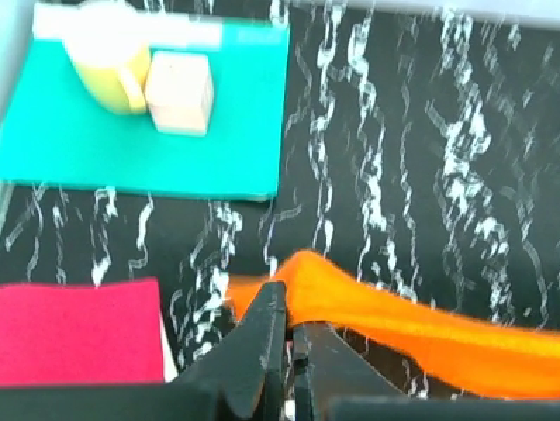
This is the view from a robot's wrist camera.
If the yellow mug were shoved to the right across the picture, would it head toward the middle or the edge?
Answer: The middle
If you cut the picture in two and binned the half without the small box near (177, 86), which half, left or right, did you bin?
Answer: Right
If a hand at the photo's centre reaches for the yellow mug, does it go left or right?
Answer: Left
